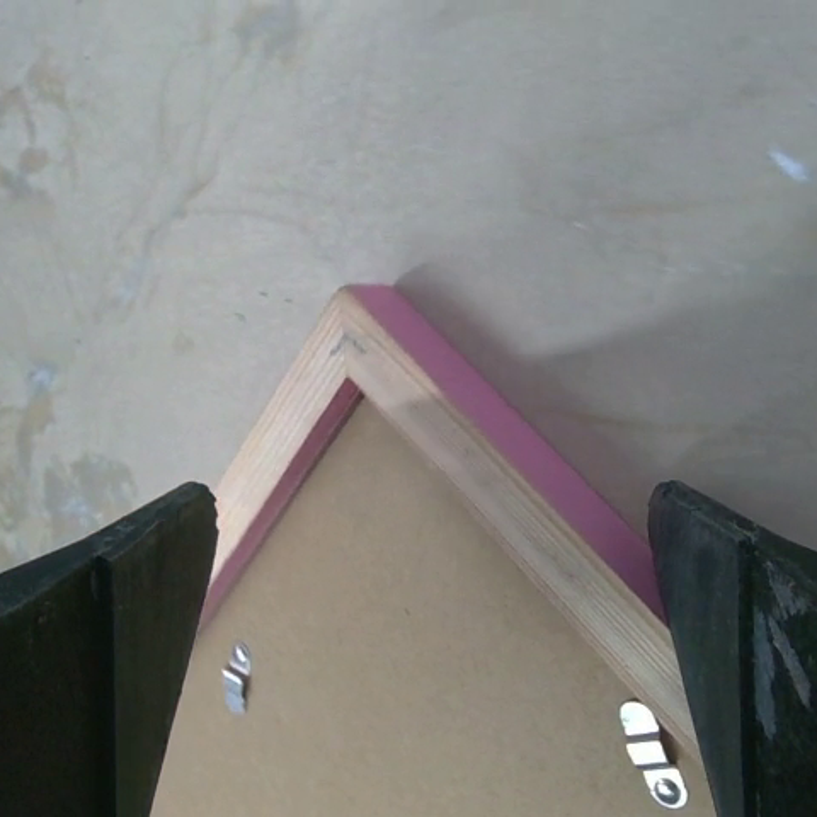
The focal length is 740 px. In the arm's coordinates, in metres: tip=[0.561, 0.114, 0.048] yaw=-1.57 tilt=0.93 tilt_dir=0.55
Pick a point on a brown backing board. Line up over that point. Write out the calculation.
Brown backing board: at (438, 697)
Where the gripper would land: (465, 484)
Offset right in the picture ≈ -0.017 m
Offset up in the picture ≈ -0.060 m
Picture right, in the arm's axes = (cos(yaw), sin(yaw)) = (cos(-1.57), sin(-1.57)) = (0.001, -1.000)
Picture up, in the arm's axes = (-sin(yaw), cos(yaw)) = (1.000, 0.001)
Move = offset right · picture right + offset up · picture up = -0.017 · (0.001, -1.000) + (-0.060) · (1.000, 0.001) = (-0.060, 0.017) m
Goal = tip + move = (0.561, 0.114) + (-0.060, 0.017) = (0.501, 0.131) m
Length of the move = √((-0.060)² + 0.017²) = 0.062 m
Lined up to begin with (within 0.02 m)? 0.062 ≥ 0.02, so no
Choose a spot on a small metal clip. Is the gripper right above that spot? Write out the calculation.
Small metal clip: at (237, 671)
Where the gripper would land: (465, 484)
Offset right in the picture ≈ -0.091 m
Offset up in the picture ≈ -0.074 m
Picture right, in the arm's axes = (cos(yaw), sin(yaw)) = (cos(-1.57), sin(-1.57)) = (0.001, -1.000)
Picture up, in the arm's axes = (-sin(yaw), cos(yaw)) = (1.000, 0.001)
Move = offset right · picture right + offset up · picture up = -0.091 · (0.001, -1.000) + (-0.074) · (1.000, 0.001) = (-0.074, 0.091) m
Goal = tip + move = (0.561, 0.114) + (-0.074, 0.091) = (0.487, 0.205) m
Length of the move = √((-0.074)² + 0.091²) = 0.117 m
Lined up (within 0.02 m)? 0.117 ≥ 0.02, so no
